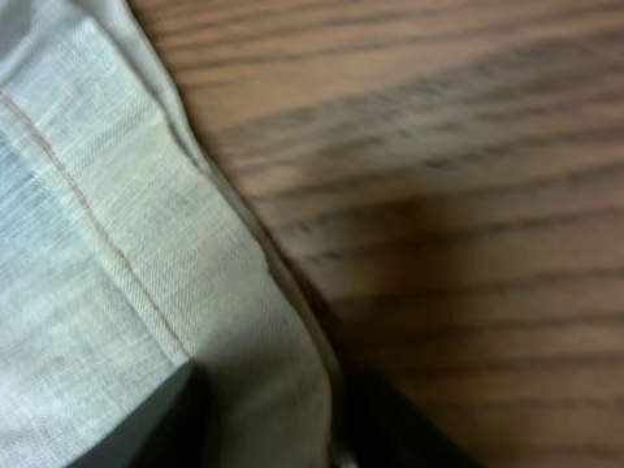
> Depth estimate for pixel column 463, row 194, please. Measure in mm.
~96 mm
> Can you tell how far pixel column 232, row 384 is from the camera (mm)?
~96 mm
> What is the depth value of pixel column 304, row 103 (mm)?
~99 mm
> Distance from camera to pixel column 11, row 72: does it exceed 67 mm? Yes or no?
yes
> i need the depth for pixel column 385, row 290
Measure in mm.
~99 mm
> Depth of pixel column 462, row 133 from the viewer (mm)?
~95 mm
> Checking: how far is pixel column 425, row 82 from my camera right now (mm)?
~95 mm
